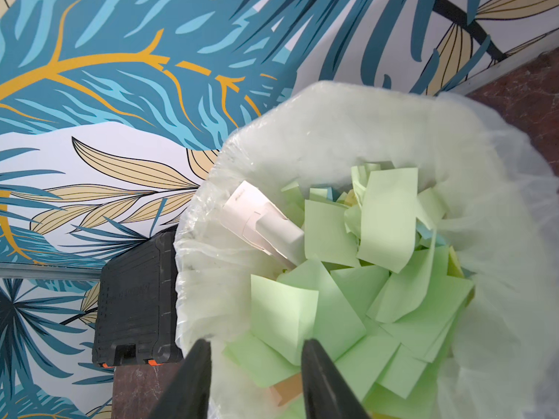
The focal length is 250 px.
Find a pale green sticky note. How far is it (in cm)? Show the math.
Pixel: (284, 306)
Opposite edges: (271, 347), (287, 284)
Size in pixels = √((287 − 271)² + (347 − 284)²) = 65 px
Actual size ≈ 5.0 cm
Depth = focal length × actual size ÷ size in pixels = 250 × 5.0 ÷ 65 = 19.2 cm
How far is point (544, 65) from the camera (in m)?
0.32
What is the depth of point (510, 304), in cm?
10.2
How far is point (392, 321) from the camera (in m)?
0.18
